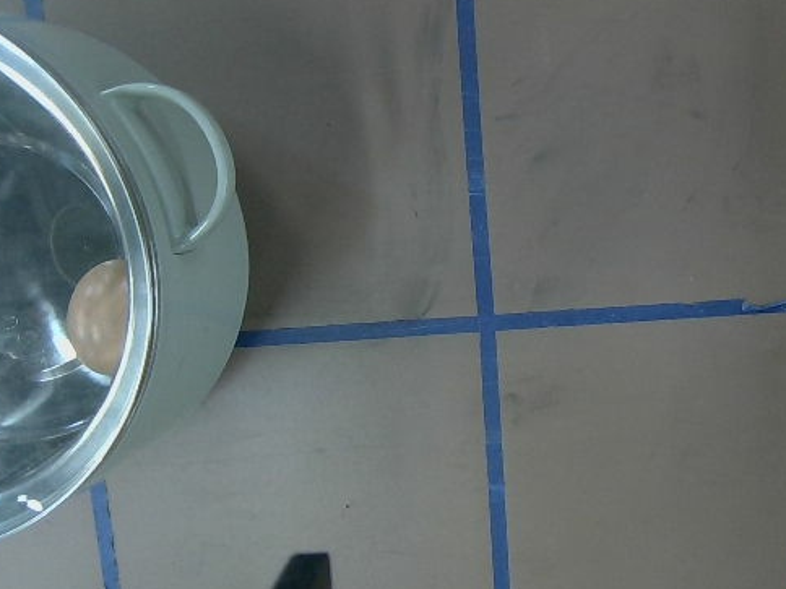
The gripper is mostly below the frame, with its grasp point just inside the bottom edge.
In the wrist view, the vertical jog that puts the tool tip in line with the pot at (64, 339) is 8 millimeters up.
Depth-wise, along the approach, the pot at (64, 339) lies in front of the fingers by 242 millimeters.
The alignment correction needed for the egg at (99, 304) in the end effector's frame is 209 millimeters to the left and 31 millimeters up.
Ignoring sideways offset, the egg at (99, 304) is ahead of the fingertips along the gripper's axis by 213 millimeters.
The sideways correction needed to align the end effector with the pot at (64, 339) is 245 millimeters to the left.
